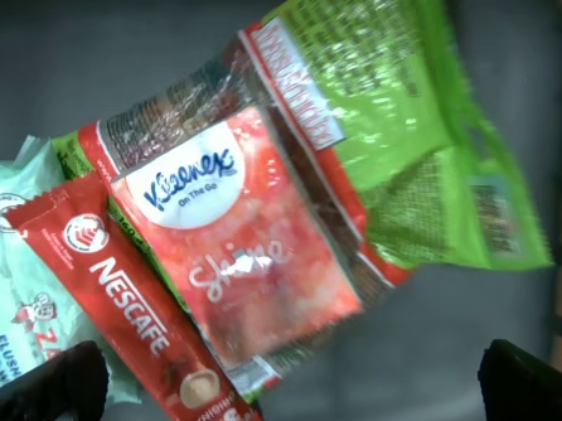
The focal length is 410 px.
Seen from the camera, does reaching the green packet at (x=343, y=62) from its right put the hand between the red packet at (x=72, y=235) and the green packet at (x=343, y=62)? no
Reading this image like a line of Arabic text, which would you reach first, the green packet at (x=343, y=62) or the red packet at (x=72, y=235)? the green packet
